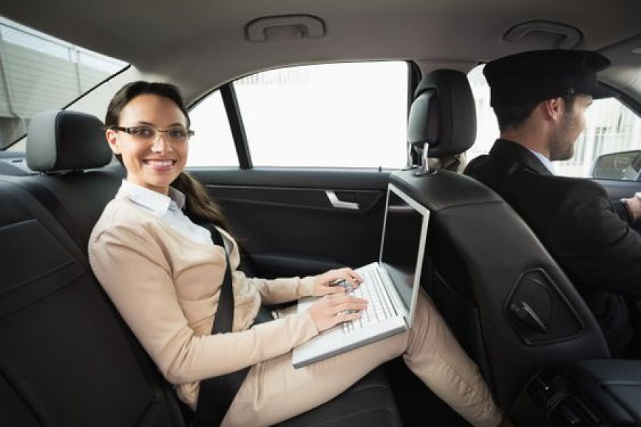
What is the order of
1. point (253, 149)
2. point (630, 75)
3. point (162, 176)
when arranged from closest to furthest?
point (162, 176)
point (630, 75)
point (253, 149)

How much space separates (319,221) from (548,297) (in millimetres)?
1445

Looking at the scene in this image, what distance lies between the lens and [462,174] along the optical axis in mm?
1401

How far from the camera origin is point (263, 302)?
1525 mm

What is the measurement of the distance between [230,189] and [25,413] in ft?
6.14

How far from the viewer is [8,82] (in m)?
2.01

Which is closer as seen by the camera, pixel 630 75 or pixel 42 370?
pixel 42 370

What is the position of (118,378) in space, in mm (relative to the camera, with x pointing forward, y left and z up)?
(911, 511, -419)

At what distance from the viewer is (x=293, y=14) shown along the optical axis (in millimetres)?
1644

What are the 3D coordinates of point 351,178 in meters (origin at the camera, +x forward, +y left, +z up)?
(2.26, -0.19, 0.22)

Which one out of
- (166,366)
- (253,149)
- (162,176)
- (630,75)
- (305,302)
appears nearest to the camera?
(166,366)

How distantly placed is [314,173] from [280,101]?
0.63m

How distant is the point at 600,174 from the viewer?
7.57 ft

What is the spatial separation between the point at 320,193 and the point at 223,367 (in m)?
1.46

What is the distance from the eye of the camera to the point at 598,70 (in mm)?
1320

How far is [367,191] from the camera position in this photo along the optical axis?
7.29 feet

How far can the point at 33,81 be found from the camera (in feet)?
6.64

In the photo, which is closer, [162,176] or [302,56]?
[162,176]

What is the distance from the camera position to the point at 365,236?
2.27m

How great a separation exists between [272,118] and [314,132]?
33 cm

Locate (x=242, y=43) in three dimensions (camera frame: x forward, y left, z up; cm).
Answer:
(190, 41, 89)

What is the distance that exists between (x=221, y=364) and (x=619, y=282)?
125 centimetres

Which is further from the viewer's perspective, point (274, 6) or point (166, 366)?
point (274, 6)
